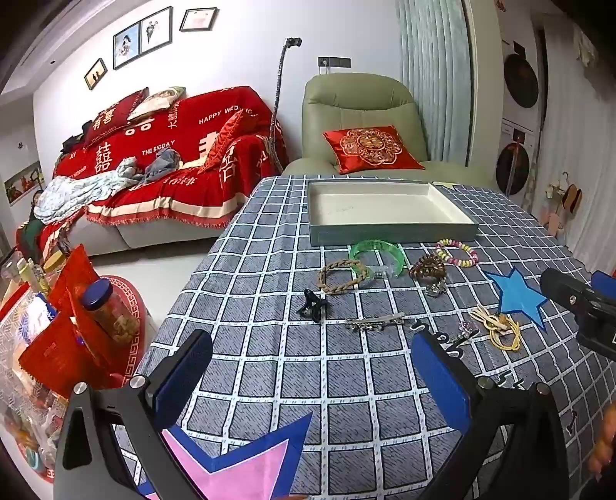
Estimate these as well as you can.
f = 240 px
Locate a sofa with one point. Answer: (144, 200)
Tell which is farther away: the point at (375, 195) or the point at (346, 177). Answer: The point at (346, 177)
